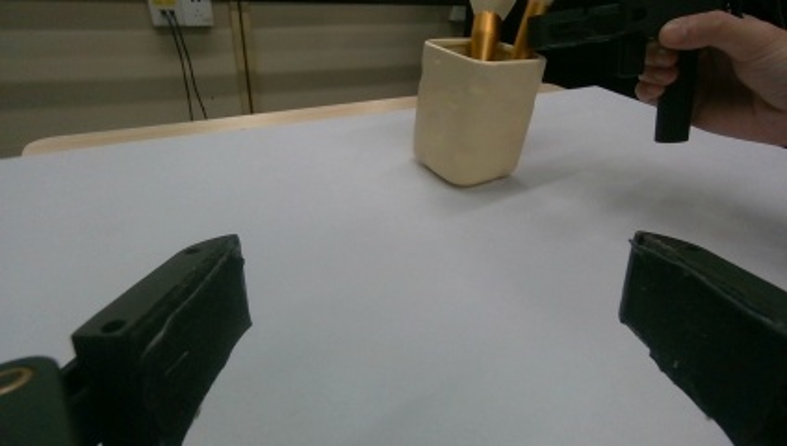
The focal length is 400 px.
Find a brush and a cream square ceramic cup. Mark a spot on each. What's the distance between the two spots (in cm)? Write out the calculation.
Brush: at (487, 41), depth ≈ 34.2 cm
Cream square ceramic cup: at (476, 95), depth ≈ 30.4 cm
Gap in the image plane ≈ 6.1 cm
Depth gap = 34.2 − 30.4 = 3.8 cm
Straight-line distance = √(gap in the image plane² + depth gap²) = √(6.1² + 3.8²) = 7.2 cm
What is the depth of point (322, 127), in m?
0.45
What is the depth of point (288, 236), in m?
0.28
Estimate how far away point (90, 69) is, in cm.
114.2
